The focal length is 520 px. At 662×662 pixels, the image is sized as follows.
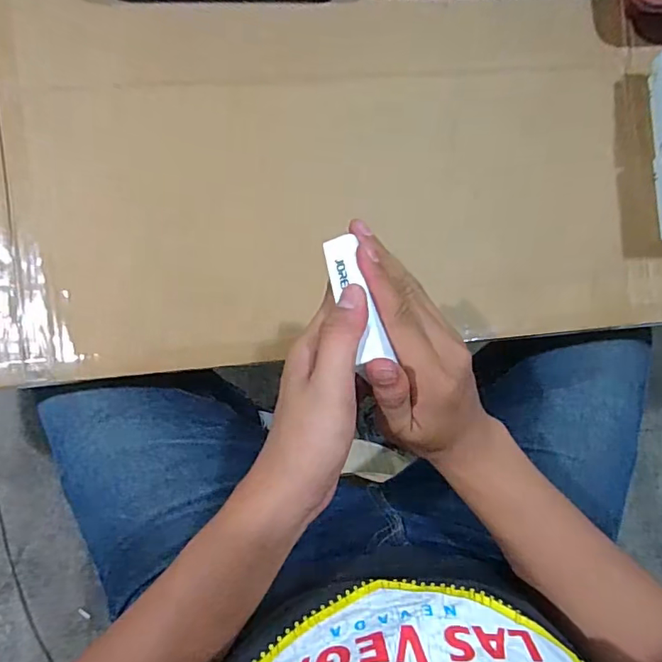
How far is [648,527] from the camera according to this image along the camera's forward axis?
1.219m

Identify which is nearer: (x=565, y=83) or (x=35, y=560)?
(x=565, y=83)

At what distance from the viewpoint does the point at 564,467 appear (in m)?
0.477

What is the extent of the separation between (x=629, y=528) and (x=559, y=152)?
1082mm

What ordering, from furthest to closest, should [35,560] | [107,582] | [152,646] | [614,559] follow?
1. [35,560]
2. [107,582]
3. [614,559]
4. [152,646]

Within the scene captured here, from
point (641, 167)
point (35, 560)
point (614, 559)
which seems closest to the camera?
point (614, 559)

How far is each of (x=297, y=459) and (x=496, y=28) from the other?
0.517 meters

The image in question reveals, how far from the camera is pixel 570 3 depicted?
548mm

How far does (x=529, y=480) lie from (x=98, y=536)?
38.5 centimetres

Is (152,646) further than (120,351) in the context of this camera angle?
No

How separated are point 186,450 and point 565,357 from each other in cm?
40.9

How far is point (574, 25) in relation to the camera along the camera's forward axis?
550 millimetres

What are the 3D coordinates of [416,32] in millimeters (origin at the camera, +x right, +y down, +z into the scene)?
(94, -308, 577)

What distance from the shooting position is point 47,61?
52.9 cm

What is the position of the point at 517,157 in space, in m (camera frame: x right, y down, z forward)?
(0.203, -0.182, 0.562)

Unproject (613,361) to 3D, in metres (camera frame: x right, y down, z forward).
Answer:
(0.315, 0.036, 0.548)

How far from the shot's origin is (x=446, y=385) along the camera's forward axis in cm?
30.8

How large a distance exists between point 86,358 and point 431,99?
0.441 metres

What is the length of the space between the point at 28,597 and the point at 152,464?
0.980 metres

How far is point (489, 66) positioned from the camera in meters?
0.572

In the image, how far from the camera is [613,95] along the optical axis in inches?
21.29

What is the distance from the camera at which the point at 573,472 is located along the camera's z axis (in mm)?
474

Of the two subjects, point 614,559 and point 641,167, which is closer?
point 614,559
